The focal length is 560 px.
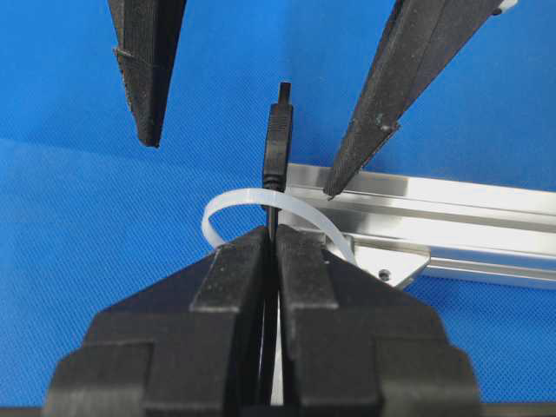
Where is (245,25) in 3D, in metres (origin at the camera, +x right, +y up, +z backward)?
(-0.015, 0.100, -0.295)

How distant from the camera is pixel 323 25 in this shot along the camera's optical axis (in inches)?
11.72

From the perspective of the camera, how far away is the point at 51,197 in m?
0.24

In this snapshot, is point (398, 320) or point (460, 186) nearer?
point (398, 320)

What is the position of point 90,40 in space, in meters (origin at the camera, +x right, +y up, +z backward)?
(-0.093, 0.089, -0.285)

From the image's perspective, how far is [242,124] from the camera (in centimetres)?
26.4

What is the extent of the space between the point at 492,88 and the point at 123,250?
194mm

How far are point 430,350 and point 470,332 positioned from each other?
15.3 centimetres

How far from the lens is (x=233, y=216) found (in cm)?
24.0

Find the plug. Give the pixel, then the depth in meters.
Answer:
[278,144], 0.157 meters

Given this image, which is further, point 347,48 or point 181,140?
point 347,48

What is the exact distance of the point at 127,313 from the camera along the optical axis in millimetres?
90

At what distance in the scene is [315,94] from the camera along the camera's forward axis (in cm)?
27.5

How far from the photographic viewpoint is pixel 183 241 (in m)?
0.23

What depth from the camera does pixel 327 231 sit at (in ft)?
0.51

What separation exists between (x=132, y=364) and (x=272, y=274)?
6.9 centimetres

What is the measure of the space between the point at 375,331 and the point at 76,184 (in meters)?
0.19

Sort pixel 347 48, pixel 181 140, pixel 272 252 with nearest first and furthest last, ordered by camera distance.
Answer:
pixel 272 252, pixel 181 140, pixel 347 48
